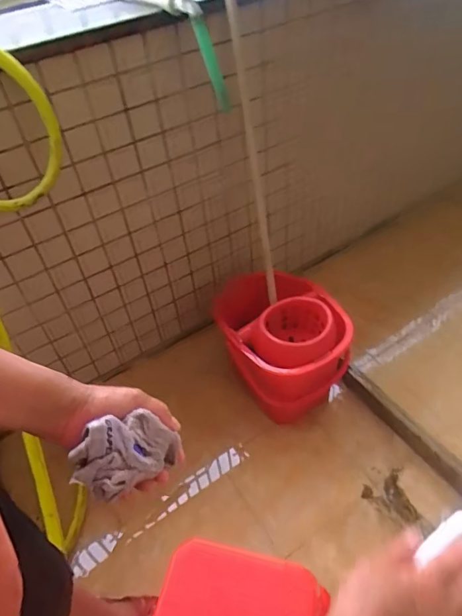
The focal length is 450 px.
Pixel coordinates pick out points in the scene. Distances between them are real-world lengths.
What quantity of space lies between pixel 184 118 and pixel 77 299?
1.829 ft

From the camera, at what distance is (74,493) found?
121.6 cm

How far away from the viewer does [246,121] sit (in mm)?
1194

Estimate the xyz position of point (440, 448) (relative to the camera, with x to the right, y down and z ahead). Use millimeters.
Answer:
(552, 369, 1190)

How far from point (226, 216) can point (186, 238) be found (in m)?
0.144

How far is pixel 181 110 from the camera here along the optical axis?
1.098 m

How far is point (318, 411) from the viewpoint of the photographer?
52.48 inches

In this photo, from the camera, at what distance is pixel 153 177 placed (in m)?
1.173

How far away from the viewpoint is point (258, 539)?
3.725ft

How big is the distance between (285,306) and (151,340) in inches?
20.28

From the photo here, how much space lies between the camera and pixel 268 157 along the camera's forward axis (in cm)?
135.6

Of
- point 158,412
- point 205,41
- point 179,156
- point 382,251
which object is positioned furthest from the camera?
point 382,251

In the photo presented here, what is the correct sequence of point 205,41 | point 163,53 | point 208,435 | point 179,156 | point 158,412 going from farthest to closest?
point 208,435
point 179,156
point 163,53
point 205,41
point 158,412

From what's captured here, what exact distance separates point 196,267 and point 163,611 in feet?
2.978

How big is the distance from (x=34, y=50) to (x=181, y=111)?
1.133 ft

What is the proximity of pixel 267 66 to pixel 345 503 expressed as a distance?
1.156 metres

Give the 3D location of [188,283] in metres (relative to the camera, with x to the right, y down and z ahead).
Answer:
(-0.135, -0.077, 1.430)

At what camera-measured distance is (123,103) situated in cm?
100.8

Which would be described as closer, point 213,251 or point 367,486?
point 367,486

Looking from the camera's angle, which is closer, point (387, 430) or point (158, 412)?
point (158, 412)

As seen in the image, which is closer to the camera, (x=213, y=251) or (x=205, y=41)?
(x=205, y=41)

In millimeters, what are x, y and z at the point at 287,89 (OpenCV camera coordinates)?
(156, -603, 1243)

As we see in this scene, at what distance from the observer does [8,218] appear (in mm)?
1007
